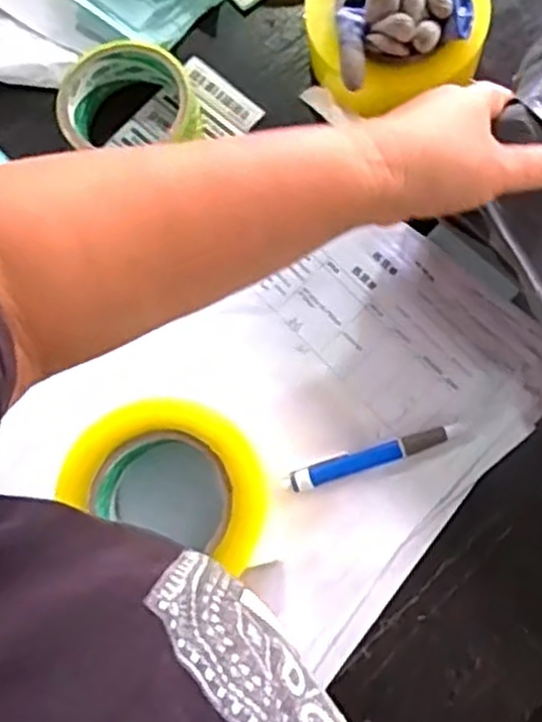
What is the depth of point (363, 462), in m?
0.482
